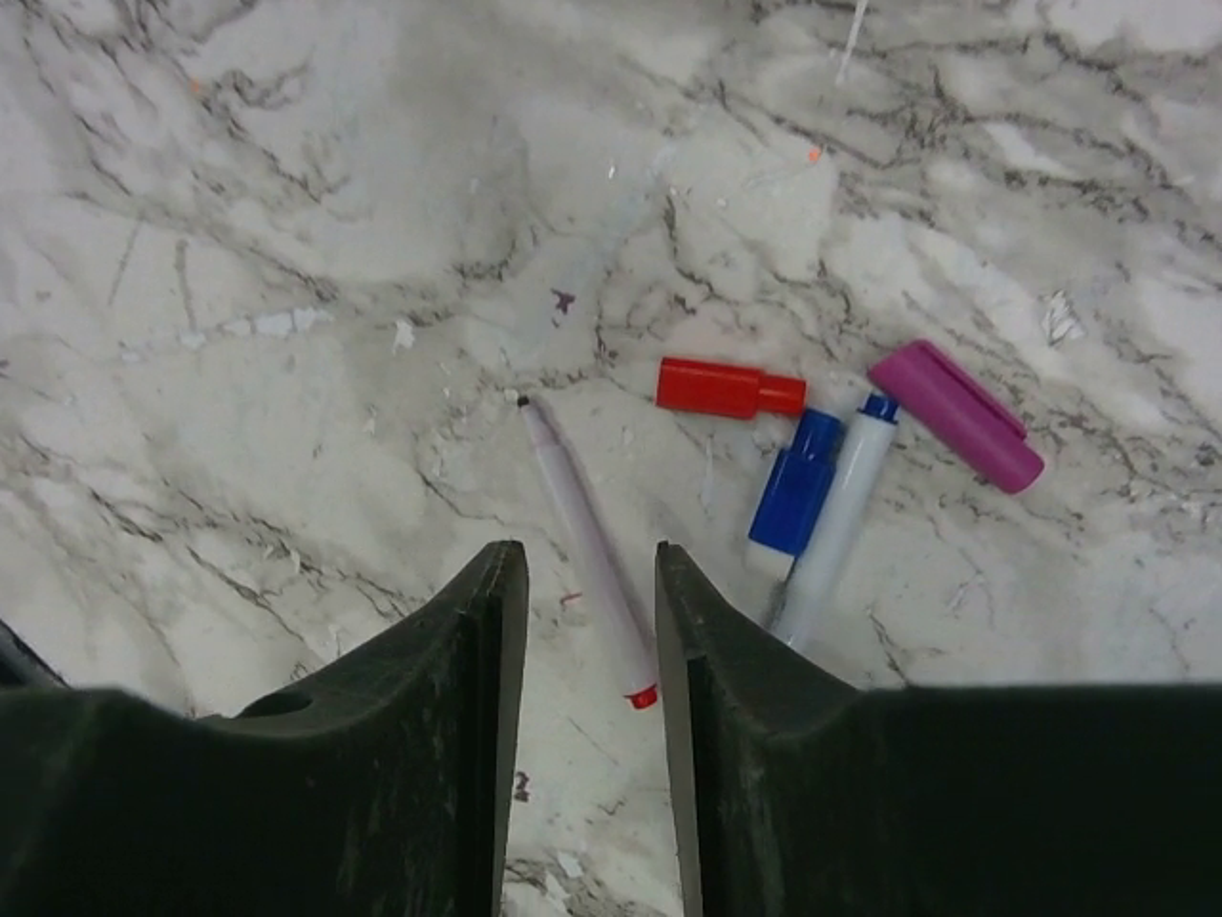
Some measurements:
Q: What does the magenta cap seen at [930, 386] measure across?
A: roughly 0.6in
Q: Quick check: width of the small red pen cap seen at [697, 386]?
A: Around 0.4in across.
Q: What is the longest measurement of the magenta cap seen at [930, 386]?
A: 1.6in, roughly.
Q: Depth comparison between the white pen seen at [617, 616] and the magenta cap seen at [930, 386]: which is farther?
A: Farther: the white pen
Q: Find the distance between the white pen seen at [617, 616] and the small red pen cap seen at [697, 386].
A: 2.6in or so.
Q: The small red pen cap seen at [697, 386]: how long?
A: Somewhere around 1.3in.
